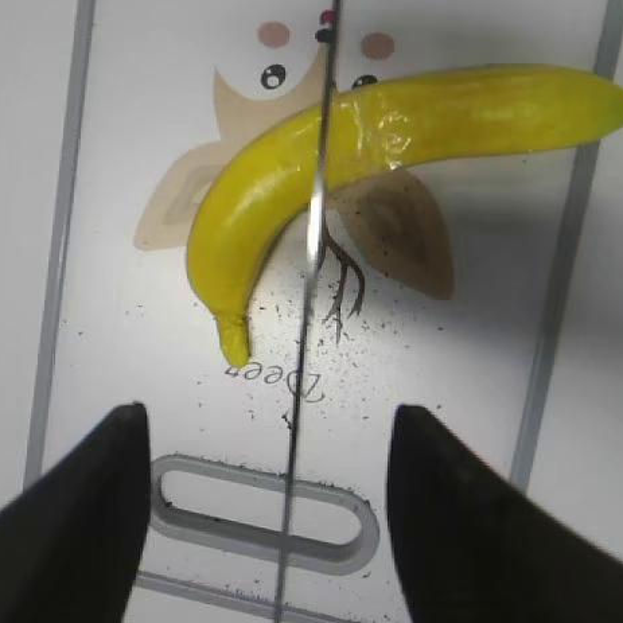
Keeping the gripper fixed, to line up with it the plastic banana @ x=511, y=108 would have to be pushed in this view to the left.
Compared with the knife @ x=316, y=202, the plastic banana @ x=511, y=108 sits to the right in the photo.
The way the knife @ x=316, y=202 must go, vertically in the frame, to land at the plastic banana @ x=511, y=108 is up.
